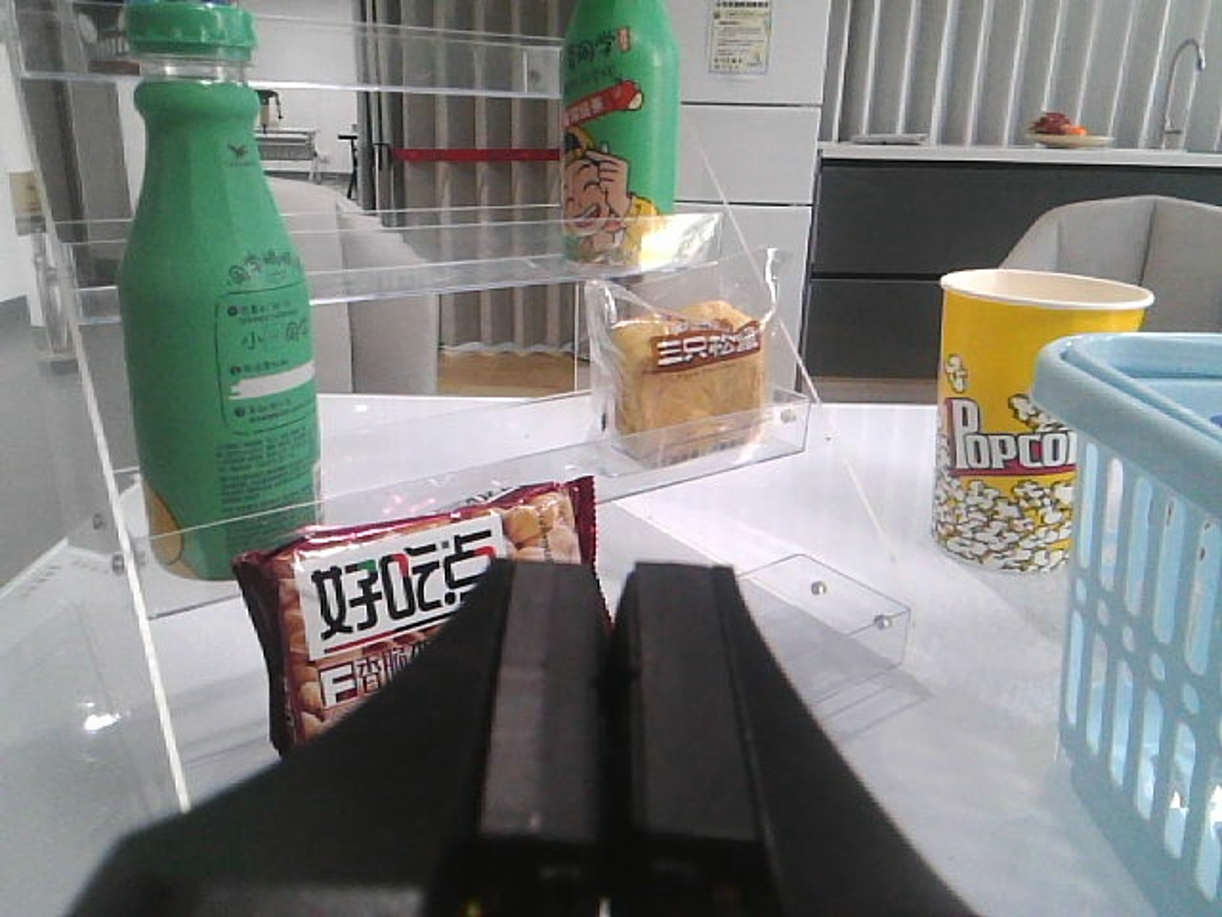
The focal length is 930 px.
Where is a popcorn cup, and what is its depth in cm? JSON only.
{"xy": [1032, 440], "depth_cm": 56.8}
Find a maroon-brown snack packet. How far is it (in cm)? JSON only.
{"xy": [411, 612], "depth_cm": 34.1}
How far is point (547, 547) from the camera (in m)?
0.38
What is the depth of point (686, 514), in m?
0.69
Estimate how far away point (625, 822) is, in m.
0.07
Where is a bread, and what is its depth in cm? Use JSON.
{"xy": [688, 373], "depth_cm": 46.1}
